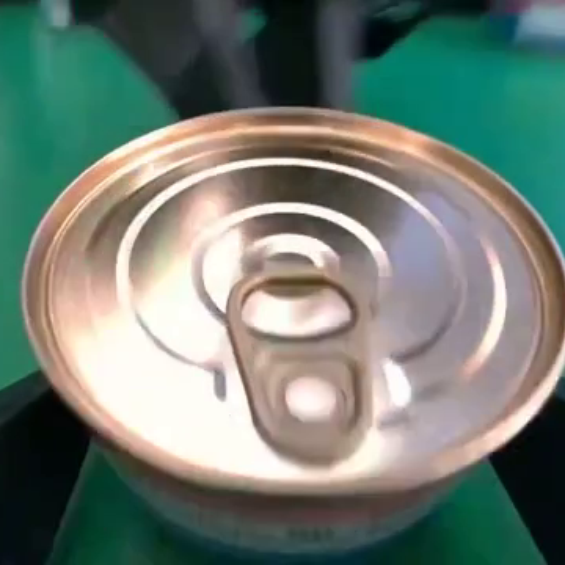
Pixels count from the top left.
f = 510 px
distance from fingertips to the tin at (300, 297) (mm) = 29
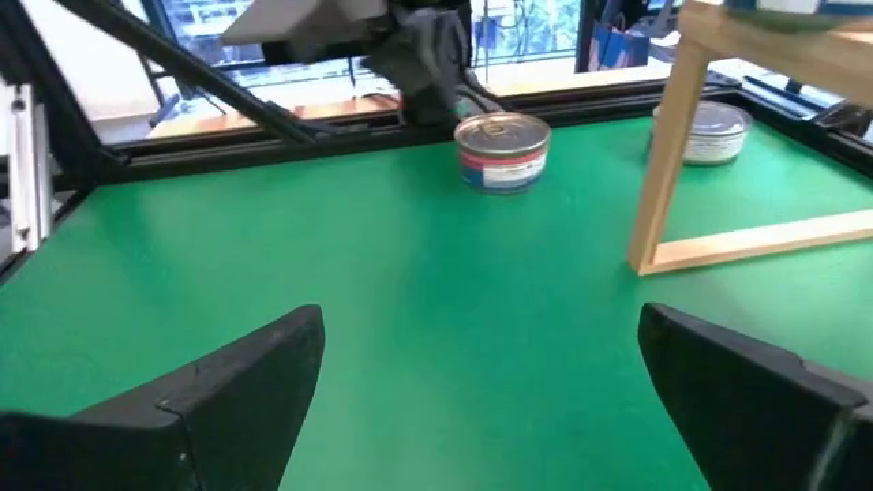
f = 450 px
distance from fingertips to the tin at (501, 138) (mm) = 309
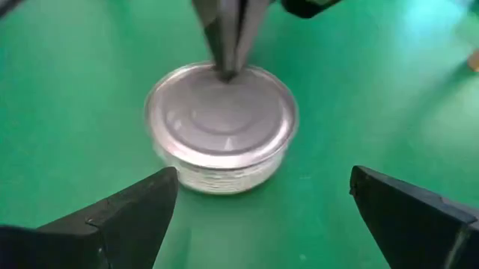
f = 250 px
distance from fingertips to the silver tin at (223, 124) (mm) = 43
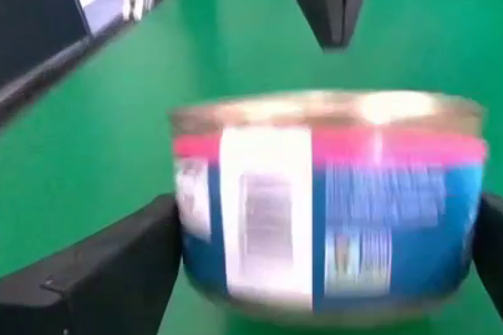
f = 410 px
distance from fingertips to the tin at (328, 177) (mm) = 34
